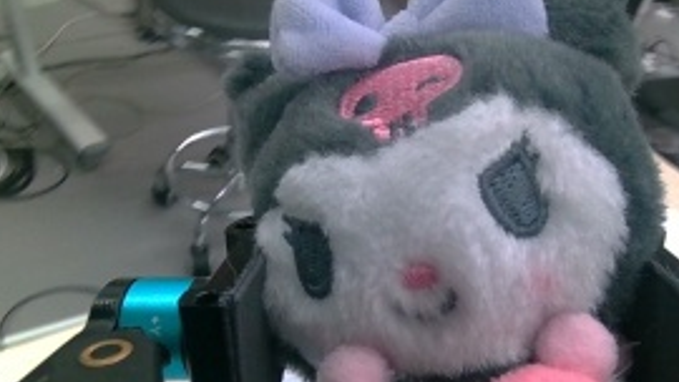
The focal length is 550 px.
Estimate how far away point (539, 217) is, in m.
0.08
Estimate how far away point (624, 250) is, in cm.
8.5
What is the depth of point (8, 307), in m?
1.01
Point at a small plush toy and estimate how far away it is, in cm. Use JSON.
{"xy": [438, 139], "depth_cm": 8.2}
